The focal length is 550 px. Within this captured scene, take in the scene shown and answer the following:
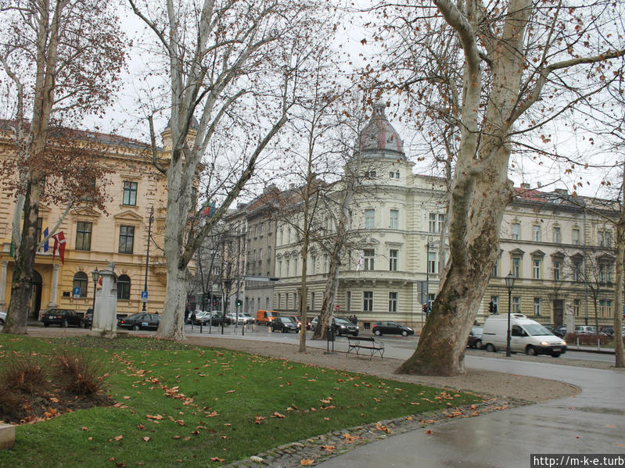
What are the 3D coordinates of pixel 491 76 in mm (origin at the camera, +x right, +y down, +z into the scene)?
(5028, -4435, 15614)

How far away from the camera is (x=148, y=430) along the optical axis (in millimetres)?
6698

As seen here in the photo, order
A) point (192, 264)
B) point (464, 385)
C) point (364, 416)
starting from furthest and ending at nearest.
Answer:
1. point (192, 264)
2. point (464, 385)
3. point (364, 416)

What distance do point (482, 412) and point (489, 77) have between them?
34.5ft

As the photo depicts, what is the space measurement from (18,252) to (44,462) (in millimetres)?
21108

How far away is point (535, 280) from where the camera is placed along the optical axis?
64471mm

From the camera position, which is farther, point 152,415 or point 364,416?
point 364,416

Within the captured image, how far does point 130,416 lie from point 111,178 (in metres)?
44.0

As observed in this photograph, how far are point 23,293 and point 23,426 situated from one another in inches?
773

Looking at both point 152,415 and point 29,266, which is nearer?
point 152,415

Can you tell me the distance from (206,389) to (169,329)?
13.8m

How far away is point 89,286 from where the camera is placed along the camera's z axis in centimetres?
4556

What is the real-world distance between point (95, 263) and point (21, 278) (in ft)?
78.6

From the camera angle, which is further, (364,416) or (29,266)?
(29,266)

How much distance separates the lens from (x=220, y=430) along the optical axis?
7.14 metres

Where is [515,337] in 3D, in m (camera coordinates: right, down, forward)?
(10.61, 5.43, 29.03)

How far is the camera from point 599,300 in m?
64.6

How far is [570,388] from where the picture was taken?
43.5 feet

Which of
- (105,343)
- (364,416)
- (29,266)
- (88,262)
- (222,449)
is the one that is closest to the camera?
(222,449)

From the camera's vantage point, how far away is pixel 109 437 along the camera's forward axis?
20.2 ft

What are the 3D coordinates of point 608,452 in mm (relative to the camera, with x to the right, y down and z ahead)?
(3487, 2576, 6553)

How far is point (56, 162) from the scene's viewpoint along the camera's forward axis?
79.2ft

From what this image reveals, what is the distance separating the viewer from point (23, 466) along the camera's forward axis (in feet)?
16.5
